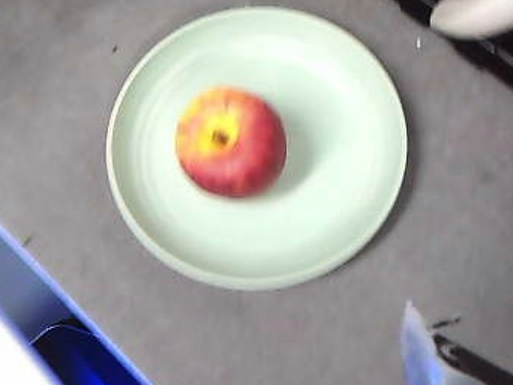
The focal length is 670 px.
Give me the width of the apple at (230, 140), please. 6.8 cm.
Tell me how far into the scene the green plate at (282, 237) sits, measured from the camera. 45.0 cm.
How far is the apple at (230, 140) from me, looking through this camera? 40.5 cm.
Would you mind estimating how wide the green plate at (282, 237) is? 19.8 cm.
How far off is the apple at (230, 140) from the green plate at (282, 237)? 8.4 cm.
